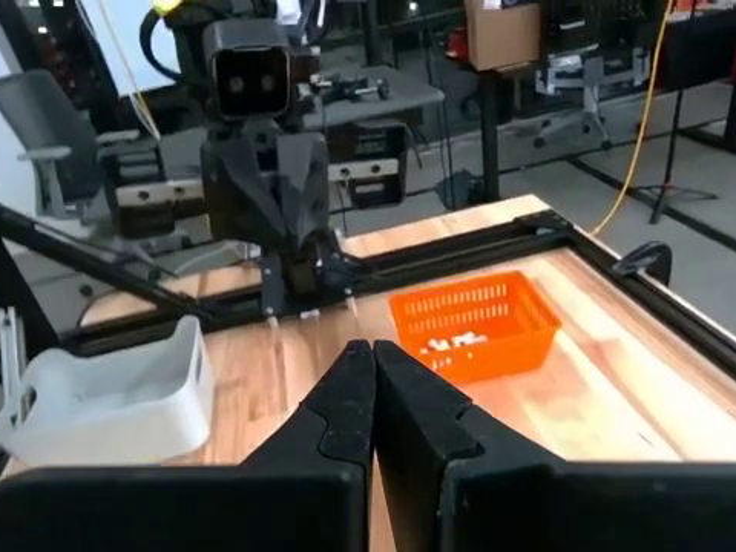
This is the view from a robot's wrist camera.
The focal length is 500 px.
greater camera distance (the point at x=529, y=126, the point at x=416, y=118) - the point at x=529, y=126
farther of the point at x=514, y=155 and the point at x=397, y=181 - the point at x=514, y=155
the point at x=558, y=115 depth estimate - 3.5 m
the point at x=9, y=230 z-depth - 0.5 m
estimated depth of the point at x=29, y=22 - 2.9 m
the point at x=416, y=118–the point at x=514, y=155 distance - 2.5 m
